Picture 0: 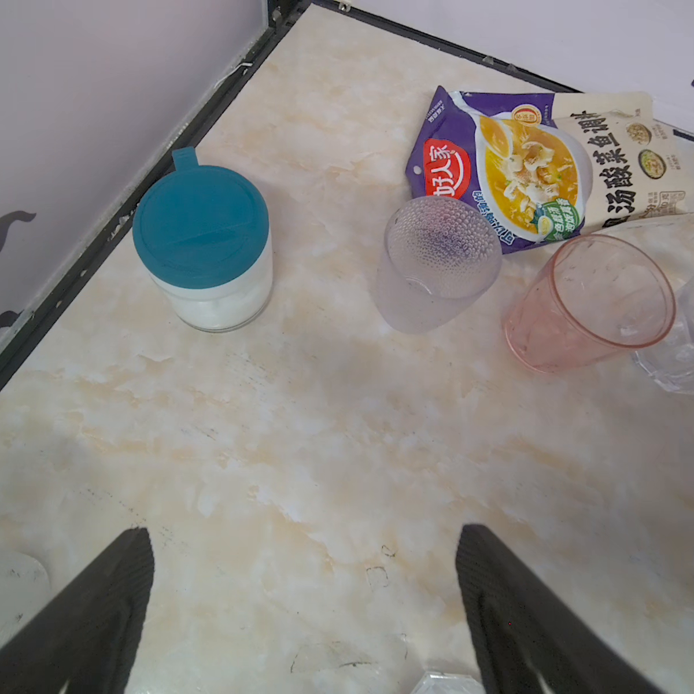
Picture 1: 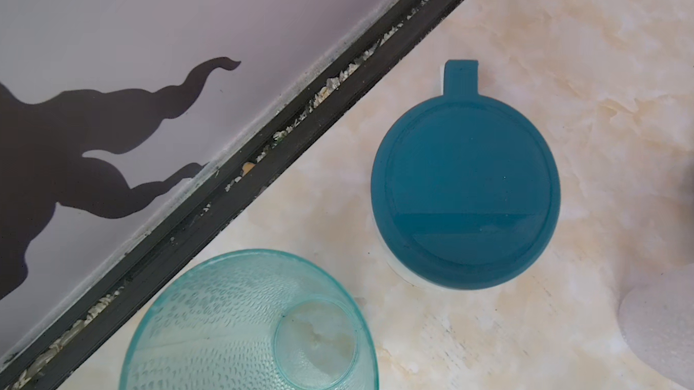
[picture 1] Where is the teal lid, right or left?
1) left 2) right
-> 2) right
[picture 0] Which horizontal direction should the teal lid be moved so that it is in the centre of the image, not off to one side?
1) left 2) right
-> 2) right
